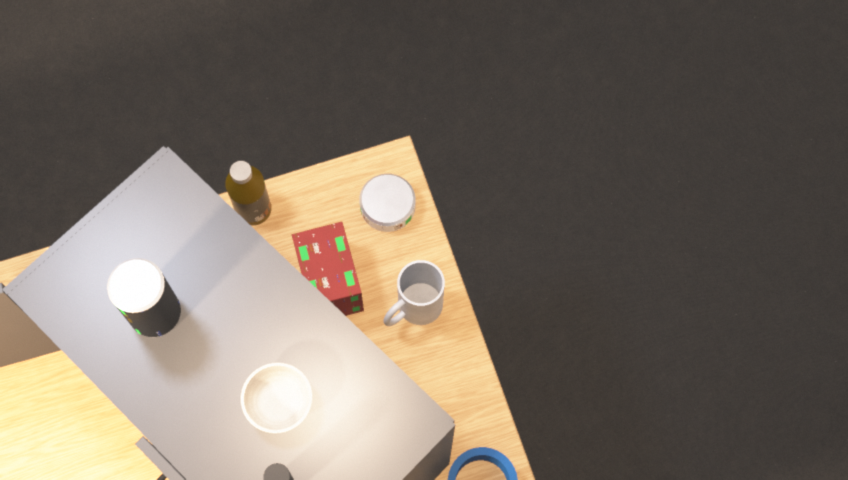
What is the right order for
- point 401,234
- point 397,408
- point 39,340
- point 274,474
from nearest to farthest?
1. point 274,474
2. point 397,408
3. point 39,340
4. point 401,234

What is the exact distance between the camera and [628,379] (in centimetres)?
277.3

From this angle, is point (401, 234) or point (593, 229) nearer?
point (401, 234)

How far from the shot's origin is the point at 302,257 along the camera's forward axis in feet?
6.095

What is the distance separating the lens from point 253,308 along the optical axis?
162.5 centimetres

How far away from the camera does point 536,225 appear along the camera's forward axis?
288.6 centimetres

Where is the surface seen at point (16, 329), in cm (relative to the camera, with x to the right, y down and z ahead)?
(-55.6, 12.2, 176.8)

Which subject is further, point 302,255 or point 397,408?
point 302,255

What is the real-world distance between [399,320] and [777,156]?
1.375 metres

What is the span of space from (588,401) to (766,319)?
435mm

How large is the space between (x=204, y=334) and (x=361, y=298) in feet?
1.031

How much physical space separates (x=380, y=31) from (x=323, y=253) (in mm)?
1287

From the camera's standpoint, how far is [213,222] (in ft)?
5.452

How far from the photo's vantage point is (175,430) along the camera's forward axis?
5.164 feet

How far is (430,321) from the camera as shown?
1.918 metres

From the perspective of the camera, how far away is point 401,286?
1892 millimetres

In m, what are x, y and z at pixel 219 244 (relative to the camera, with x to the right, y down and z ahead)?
(-0.261, 0.006, 1.652)
